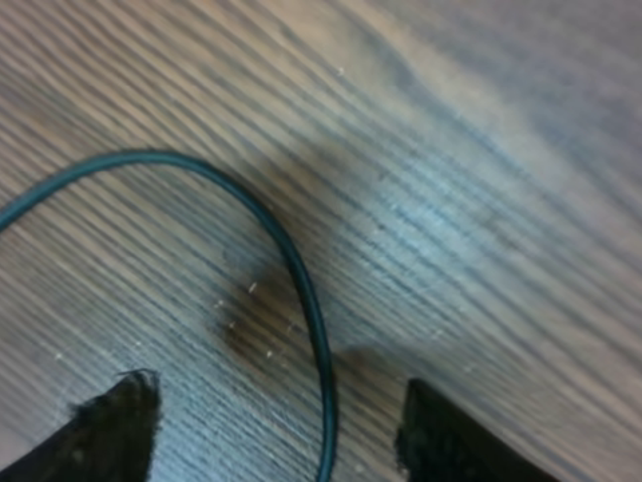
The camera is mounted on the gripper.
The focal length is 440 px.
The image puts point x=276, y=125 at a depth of 4.8 inches.
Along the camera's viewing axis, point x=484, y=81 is 4.9 inches out.
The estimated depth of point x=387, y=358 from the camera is 4.9 inches.
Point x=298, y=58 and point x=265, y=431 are 4.2 inches apart.
